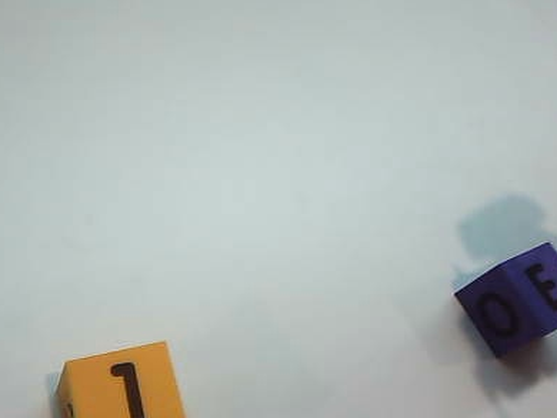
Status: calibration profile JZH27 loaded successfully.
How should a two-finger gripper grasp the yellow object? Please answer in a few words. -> Gently, by two opposite sides.
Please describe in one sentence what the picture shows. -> Two blocks marked with dark characters, one yellow and one purple, rest near the lower edge and right side of a plain pale surface.
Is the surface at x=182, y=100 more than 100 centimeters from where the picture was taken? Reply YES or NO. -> NO
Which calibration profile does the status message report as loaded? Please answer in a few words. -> Profile JZH27
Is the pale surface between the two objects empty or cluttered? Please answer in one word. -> Empty
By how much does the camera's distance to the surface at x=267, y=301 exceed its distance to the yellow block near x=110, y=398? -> Close to 11.6 centimeters.
